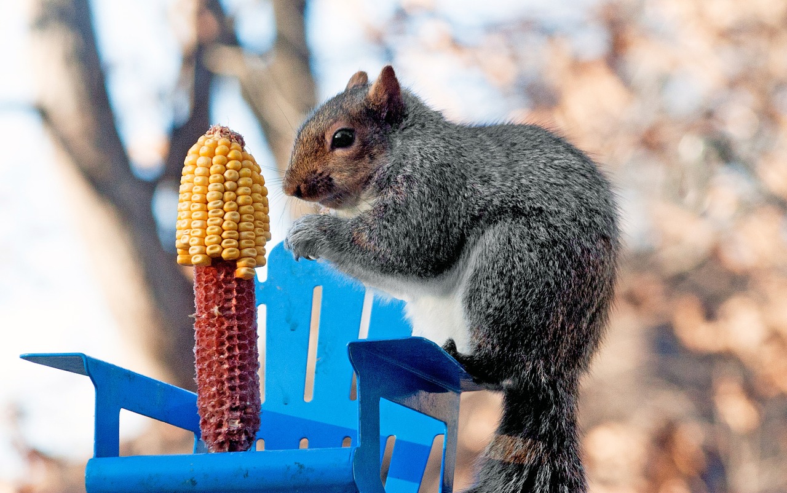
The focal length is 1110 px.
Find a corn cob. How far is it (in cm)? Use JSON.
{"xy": [224, 281], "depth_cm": 54.8}
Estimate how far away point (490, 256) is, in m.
0.59
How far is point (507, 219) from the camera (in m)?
0.60
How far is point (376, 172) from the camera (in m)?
0.63
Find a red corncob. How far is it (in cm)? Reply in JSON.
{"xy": [226, 358], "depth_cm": 54.3}
